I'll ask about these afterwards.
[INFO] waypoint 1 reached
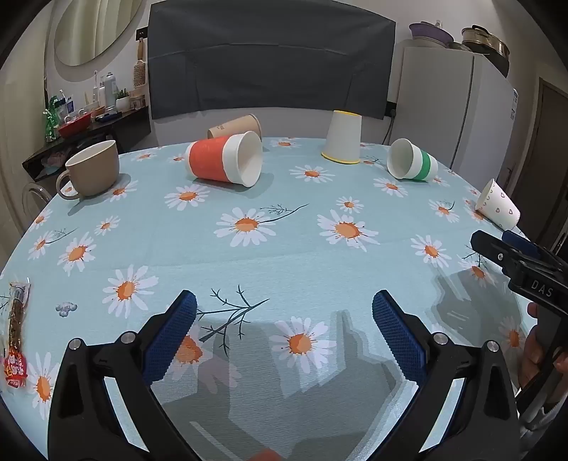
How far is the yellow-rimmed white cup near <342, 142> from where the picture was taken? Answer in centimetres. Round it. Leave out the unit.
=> 36
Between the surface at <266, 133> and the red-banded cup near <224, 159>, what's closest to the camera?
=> red-banded cup near <224, 159>
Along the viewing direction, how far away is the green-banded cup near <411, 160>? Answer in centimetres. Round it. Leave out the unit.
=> 33
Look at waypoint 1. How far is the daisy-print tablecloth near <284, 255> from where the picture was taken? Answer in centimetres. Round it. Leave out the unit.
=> 19
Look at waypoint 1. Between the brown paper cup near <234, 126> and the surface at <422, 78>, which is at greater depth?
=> surface at <422, 78>
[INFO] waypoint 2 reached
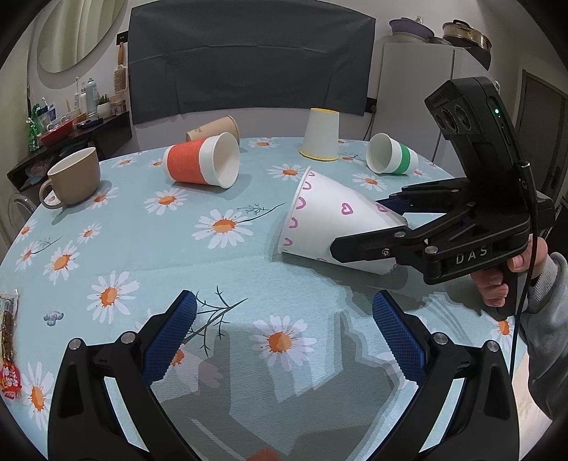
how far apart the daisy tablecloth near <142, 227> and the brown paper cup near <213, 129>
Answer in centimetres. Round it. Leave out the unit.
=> 22
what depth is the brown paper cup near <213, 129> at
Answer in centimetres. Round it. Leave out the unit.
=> 34
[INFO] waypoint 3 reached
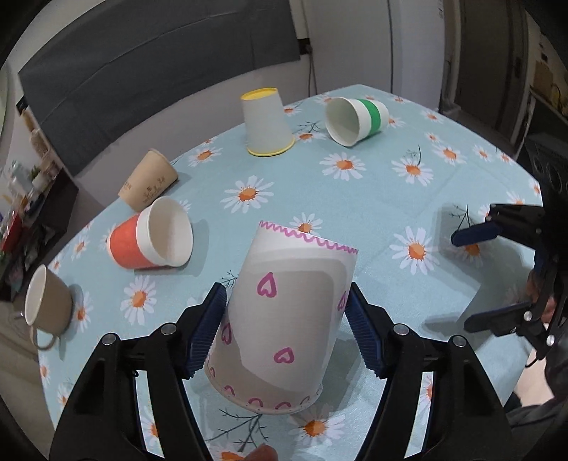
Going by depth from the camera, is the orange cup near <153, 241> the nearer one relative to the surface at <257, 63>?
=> yes
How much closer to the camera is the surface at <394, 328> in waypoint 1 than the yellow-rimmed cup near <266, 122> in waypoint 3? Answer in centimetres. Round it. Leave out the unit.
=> 20
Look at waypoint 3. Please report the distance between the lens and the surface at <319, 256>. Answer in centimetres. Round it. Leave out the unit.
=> 9
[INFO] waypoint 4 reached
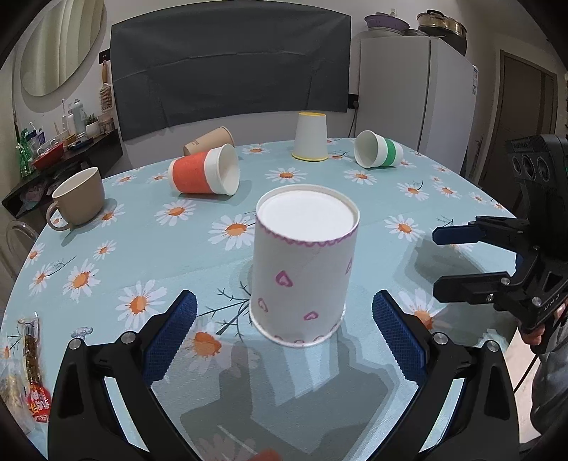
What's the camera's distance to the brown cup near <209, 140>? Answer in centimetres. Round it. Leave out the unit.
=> 37
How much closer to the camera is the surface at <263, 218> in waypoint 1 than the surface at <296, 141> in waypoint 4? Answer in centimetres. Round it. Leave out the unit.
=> 18
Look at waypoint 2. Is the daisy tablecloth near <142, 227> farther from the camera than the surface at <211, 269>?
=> yes
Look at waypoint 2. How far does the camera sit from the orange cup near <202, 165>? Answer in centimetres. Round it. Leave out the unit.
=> 23
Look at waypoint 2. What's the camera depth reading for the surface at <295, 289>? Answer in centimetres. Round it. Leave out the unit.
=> 16
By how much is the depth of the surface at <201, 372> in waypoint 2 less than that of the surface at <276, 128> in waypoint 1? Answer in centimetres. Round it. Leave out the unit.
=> 83
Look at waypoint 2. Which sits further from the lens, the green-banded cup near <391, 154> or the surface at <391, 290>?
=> green-banded cup near <391, 154>
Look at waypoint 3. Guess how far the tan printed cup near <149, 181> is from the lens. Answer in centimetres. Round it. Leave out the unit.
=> 27
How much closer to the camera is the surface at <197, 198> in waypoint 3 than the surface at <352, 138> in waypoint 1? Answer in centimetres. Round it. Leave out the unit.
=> 7
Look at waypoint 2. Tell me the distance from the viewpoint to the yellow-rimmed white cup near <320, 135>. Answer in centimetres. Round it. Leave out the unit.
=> 36
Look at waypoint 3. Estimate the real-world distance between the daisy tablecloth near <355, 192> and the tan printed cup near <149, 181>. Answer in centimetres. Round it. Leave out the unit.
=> 28
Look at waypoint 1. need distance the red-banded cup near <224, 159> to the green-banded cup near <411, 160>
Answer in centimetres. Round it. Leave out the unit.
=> 31
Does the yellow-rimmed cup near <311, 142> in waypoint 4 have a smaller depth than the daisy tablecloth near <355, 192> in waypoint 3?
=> no
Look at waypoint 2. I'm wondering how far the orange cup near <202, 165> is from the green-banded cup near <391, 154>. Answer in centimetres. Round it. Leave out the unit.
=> 31
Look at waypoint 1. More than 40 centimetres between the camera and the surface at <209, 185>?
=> no
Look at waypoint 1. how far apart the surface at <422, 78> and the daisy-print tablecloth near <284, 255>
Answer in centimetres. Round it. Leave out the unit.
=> 113
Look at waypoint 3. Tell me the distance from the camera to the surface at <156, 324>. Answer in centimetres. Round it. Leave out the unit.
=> 18
